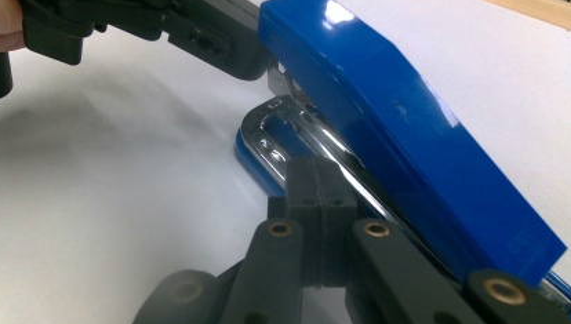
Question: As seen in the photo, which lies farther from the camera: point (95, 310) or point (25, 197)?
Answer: point (25, 197)

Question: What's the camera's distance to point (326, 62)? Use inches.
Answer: 3.4 in

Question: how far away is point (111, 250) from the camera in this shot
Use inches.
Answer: 4.5 in

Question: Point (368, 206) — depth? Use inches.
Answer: 3.7 in

